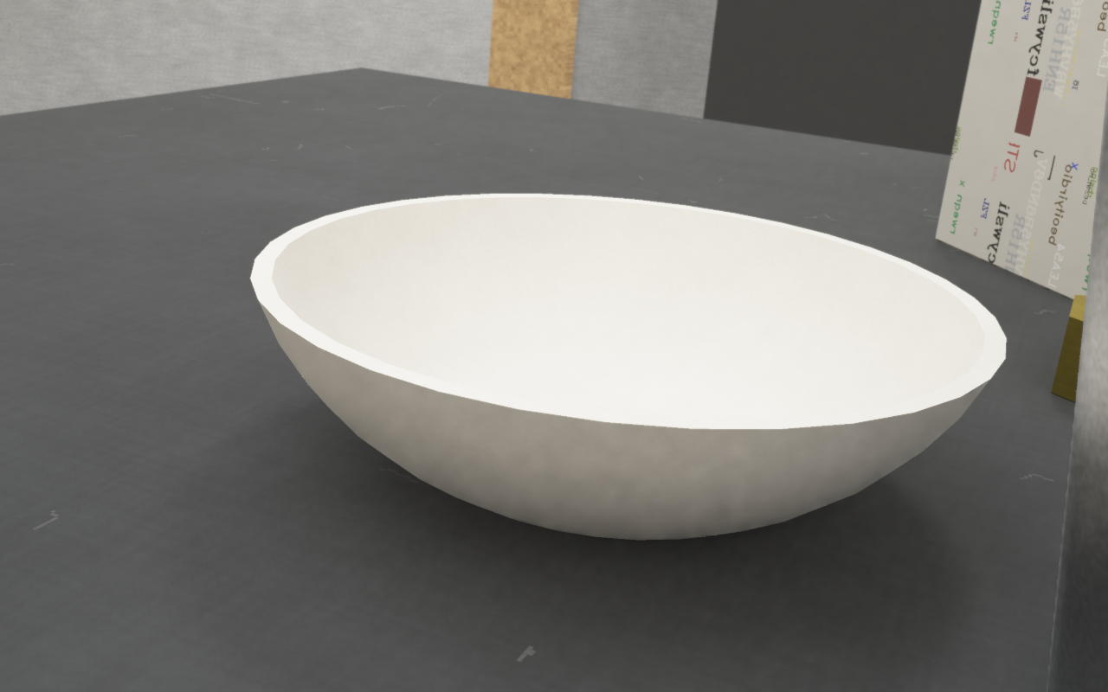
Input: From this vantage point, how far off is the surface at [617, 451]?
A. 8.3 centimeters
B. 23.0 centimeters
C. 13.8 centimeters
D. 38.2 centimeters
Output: C.
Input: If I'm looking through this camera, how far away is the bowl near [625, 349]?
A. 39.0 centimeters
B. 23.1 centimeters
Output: B.
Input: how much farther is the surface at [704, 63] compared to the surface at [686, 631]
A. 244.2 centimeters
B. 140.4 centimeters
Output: A.
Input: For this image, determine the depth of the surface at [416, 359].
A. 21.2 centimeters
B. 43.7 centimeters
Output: A.
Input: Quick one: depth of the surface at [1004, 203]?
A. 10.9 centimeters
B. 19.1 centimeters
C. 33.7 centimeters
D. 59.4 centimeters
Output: C.
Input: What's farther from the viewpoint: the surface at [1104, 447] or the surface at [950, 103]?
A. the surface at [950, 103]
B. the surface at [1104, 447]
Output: A.
